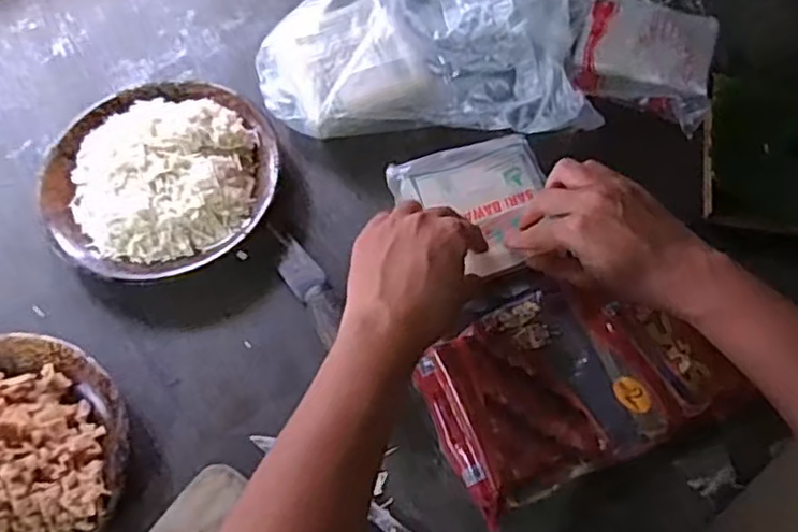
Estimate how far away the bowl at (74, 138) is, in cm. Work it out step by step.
Opposite edges: (38, 182), (278, 182)
Real size ≈ 19.5 cm
Size in pixels = 278 - 38 = 240 px
Focal length ≈ 700 px
Distance = focal length × real size / size in pixels = 700 × 19.5 / 240 = 56.9 cm
